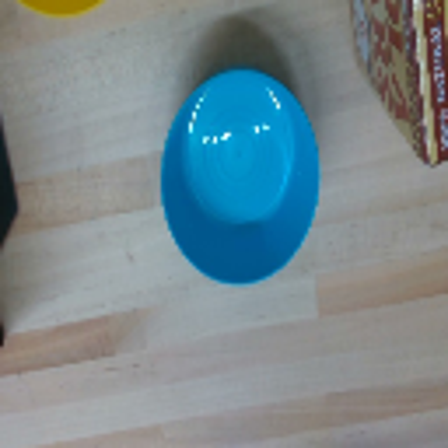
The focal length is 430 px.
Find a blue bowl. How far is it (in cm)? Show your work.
Pixel: (243, 176)
Edge pixels: (162, 176), (316, 176)
Size in pixels = 316 - 162 = 154 px
True size ~ 12.0 cm
Distance from the camera = focal length * true size / size in pixels = 430 * 12.0 / 154 = 33.5 cm
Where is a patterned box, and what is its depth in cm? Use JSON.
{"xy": [407, 71], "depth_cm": 23.0}
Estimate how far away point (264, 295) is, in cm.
40.7
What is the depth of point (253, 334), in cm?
42.2
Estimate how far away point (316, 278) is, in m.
0.400
